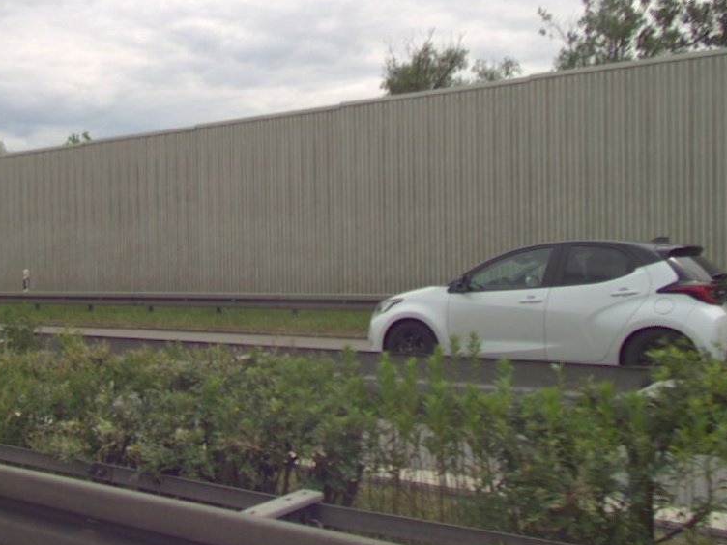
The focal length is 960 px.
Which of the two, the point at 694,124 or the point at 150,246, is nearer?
the point at 694,124

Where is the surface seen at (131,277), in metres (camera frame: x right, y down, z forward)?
(-5.76, 0.12, 23.41)

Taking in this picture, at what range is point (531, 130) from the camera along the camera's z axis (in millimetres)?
17948

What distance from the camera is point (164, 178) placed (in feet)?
74.4

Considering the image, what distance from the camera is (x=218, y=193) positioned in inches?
860

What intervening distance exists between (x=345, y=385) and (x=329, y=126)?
16.6 m

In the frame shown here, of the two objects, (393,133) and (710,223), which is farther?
(393,133)

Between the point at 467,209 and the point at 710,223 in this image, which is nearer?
the point at 710,223

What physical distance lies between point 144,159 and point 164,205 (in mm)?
1284

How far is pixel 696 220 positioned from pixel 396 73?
32.9 m

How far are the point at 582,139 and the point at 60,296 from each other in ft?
39.8

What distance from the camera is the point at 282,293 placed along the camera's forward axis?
18.6 metres

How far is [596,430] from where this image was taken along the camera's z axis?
3136 mm

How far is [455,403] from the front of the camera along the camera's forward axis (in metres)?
3.46

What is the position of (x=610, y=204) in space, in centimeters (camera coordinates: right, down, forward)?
(407, -113, 1732)

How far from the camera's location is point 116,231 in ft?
77.5

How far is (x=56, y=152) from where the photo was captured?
81.4 ft

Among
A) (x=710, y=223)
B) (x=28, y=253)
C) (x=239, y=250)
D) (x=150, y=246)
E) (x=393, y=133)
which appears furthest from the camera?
(x=28, y=253)

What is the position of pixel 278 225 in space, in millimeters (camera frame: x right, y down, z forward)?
(-1871, -997, 20996)

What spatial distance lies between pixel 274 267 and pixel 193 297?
211 centimetres

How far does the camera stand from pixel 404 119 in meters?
19.3

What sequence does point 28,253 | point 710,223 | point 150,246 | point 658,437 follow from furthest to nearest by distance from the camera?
point 28,253
point 150,246
point 710,223
point 658,437

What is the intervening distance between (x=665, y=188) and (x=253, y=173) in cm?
857
